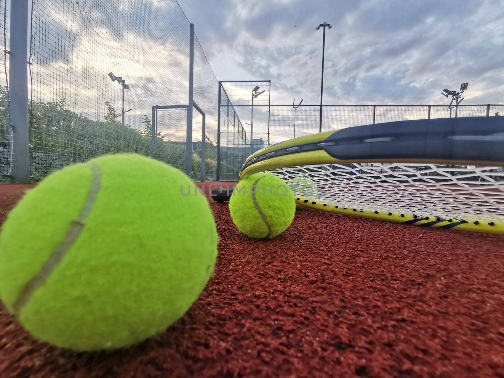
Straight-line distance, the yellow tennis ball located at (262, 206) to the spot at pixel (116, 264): 135 millimetres.
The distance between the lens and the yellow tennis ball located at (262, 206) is 258 millimetres.
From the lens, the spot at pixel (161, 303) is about 176 millimetres away.
